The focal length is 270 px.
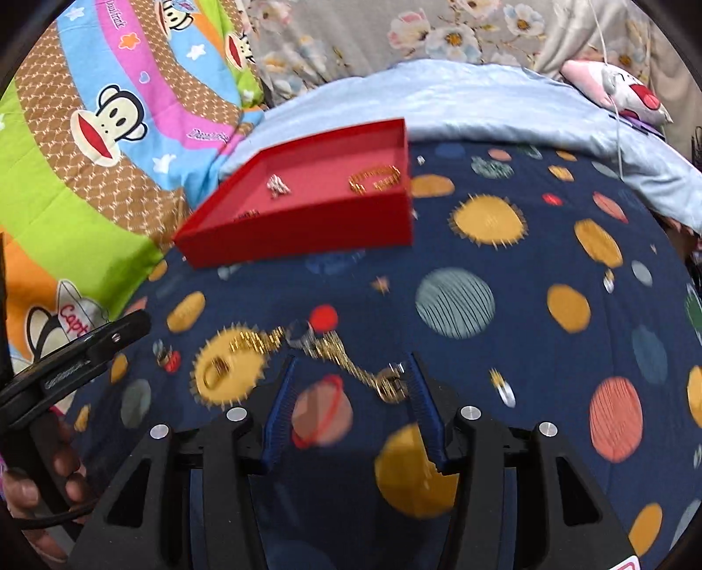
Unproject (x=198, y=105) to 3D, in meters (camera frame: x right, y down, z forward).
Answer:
(-0.409, -0.507, 0.504)

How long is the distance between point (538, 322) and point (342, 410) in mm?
127

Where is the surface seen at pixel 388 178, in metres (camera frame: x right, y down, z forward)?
(0.041, -0.133, 0.288)

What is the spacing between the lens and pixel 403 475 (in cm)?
10.7

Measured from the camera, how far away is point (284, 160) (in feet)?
1.29

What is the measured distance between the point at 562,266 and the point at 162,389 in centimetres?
32.5

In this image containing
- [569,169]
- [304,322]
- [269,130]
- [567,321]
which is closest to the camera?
[567,321]

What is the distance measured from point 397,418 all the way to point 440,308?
73 mm

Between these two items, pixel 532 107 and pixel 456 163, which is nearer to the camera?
pixel 456 163

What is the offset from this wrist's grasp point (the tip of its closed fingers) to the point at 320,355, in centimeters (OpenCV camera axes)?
(-2.1, 0.1, 3.5)

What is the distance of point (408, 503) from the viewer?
9.7 cm

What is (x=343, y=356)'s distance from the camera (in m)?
0.16

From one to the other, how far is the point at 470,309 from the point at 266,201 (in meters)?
0.29

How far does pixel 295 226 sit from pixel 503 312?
0.16 m

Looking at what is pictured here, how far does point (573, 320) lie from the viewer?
129 millimetres

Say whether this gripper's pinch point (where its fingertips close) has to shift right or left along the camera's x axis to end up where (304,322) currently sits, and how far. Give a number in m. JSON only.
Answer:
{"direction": "left", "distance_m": 0.034}

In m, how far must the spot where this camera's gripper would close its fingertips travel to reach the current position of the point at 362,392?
0.02

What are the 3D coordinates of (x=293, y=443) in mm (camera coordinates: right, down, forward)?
(-32, 81, 130)

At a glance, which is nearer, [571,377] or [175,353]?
[571,377]

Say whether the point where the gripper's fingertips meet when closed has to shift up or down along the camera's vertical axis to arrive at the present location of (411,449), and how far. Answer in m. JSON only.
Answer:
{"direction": "down", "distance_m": 0.038}

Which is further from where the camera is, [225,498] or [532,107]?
[532,107]

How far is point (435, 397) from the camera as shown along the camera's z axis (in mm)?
84

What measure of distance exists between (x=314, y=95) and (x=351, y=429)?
3.442 ft

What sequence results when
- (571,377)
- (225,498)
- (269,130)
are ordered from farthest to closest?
1. (269,130)
2. (571,377)
3. (225,498)

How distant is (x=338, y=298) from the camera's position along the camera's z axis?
189 millimetres

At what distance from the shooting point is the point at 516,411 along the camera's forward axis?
0.11m

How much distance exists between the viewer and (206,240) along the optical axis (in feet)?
0.76
